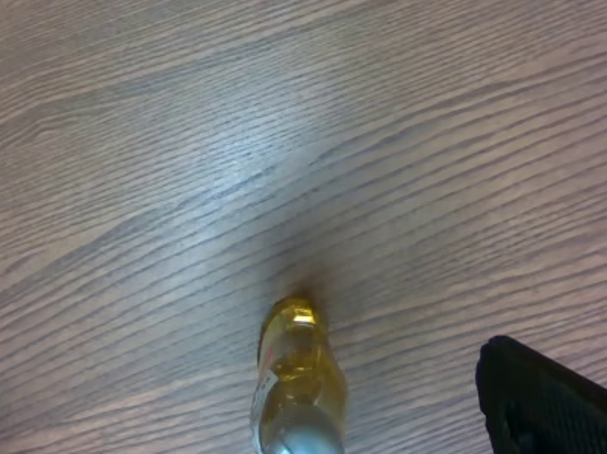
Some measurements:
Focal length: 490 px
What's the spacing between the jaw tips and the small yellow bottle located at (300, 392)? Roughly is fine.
5 in.
